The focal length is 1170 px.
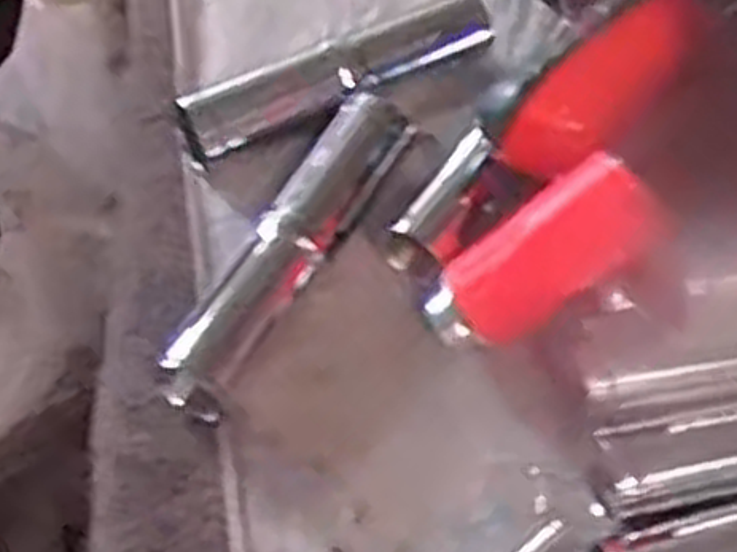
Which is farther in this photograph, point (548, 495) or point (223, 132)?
point (223, 132)

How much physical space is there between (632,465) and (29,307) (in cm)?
39.4

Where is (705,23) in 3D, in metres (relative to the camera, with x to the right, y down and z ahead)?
(0.108, -0.081, 0.369)

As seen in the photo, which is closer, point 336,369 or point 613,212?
point 613,212

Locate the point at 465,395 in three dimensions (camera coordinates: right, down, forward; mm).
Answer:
(32, 38, 382)

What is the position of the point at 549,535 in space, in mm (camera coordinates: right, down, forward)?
(52, 73, 336)

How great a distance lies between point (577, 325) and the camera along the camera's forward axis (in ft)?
1.245

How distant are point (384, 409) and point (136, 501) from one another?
0.268 ft

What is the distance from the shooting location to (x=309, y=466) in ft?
1.208

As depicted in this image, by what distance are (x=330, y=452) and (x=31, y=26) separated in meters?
0.337

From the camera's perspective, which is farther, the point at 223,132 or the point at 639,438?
the point at 223,132

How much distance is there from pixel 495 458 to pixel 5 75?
385 millimetres

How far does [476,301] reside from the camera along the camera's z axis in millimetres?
370

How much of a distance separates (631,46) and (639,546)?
16.1 centimetres

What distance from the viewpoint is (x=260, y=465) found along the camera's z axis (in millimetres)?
366

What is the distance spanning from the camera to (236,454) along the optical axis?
36.6cm

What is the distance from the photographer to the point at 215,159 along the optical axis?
417 millimetres

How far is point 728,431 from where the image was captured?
35.6 cm

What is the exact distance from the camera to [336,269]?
0.395 m

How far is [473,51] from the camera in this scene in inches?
17.71
